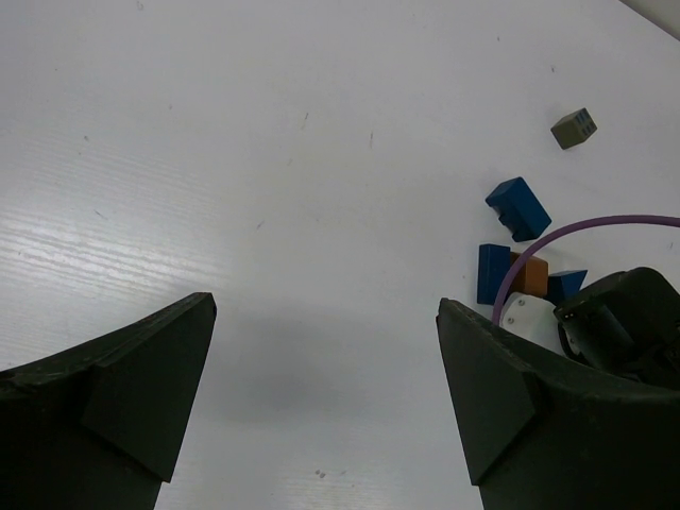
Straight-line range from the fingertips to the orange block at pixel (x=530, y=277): 32.8 cm.
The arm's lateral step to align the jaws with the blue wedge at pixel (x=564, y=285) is 23.4 cm to the right.
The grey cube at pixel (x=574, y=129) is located 43.1 cm from the end effector's fingertips.
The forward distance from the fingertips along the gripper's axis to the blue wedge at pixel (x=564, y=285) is 16.8 cm.
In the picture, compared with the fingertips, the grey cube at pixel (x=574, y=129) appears higher.
